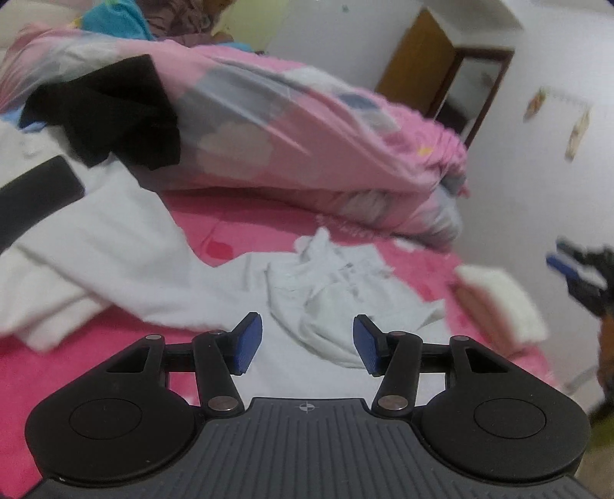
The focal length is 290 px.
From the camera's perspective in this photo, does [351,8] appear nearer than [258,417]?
No

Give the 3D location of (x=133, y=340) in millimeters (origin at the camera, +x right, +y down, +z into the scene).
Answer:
(-185, 92, 257)

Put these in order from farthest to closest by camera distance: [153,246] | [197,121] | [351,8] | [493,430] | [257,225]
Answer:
[351,8] > [257,225] > [197,121] > [153,246] > [493,430]

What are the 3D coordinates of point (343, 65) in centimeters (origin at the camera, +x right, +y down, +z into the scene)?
(31.0, -164.2, 212.3)

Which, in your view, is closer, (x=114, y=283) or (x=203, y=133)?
(x=114, y=283)

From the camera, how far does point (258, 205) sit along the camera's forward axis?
0.637 m

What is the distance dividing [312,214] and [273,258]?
26.2cm

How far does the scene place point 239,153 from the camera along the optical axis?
0.471 metres

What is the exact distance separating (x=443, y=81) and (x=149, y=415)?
3.197 m

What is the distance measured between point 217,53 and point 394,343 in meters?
0.542

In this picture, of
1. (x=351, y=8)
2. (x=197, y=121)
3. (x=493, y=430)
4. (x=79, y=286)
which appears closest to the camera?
(x=493, y=430)

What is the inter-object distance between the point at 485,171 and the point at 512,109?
57.0cm

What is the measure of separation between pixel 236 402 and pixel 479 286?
76.0 centimetres

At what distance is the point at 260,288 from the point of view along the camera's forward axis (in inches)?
16.26

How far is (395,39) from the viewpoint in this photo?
200.9cm

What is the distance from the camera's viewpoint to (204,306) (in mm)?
326

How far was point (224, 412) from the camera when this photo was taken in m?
0.062

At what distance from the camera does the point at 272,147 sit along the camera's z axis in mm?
481

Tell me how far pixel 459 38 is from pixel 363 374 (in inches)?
129.89

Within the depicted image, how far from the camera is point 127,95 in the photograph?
319 millimetres

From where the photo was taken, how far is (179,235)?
0.353 meters

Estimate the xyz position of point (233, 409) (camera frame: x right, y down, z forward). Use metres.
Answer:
(-0.019, 0.039, 0.064)

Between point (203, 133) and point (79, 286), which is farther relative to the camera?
point (203, 133)
